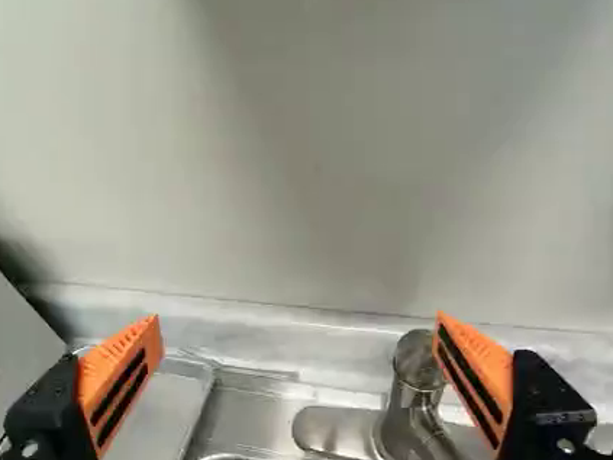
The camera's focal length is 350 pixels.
Prompt: distance the spot at pixel (360, 100) and the spot at pixel (136, 347)
Report lengths in centimeters. Round it. Number only.
Response: 23

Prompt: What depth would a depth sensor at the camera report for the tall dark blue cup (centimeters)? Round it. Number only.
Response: Not found

Prompt: Check: the spot at pixel (22, 6) nearer than 60 centimetres to camera? Yes or no?
Response: Yes

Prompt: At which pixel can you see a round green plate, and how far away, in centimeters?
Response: Not visible

